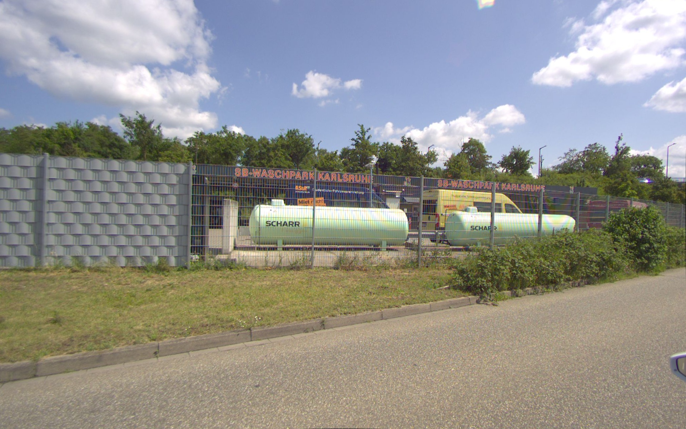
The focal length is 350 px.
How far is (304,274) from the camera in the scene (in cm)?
703

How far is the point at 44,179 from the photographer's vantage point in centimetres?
654

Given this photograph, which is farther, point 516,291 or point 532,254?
point 532,254

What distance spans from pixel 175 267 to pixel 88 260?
157 cm

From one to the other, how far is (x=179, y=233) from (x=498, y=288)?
6463mm

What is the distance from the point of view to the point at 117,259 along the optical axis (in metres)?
6.85

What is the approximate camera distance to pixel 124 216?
690 cm

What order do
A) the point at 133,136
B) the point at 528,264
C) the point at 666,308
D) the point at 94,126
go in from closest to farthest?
1. the point at 666,308
2. the point at 528,264
3. the point at 133,136
4. the point at 94,126

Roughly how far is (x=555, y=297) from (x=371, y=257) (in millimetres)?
3748

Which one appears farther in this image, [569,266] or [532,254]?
[569,266]

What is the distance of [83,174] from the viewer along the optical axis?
6.73 meters

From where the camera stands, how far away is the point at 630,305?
20.2ft

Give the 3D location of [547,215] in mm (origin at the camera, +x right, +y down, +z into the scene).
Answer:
(7758, -80, 13546)

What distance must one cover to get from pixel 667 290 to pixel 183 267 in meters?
10.2

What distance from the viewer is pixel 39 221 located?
21.3 feet

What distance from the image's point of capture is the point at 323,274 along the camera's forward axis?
7.01 m

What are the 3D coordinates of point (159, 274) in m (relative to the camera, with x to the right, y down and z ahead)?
(-3.49, 1.03, 6.60)

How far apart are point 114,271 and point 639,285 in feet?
36.2

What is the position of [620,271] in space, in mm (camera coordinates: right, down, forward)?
(7658, 1467, 9814)

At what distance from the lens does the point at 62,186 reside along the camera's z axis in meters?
6.62

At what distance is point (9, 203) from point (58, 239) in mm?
1010

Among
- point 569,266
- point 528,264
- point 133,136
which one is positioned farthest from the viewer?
point 133,136

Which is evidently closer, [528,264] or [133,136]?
[528,264]
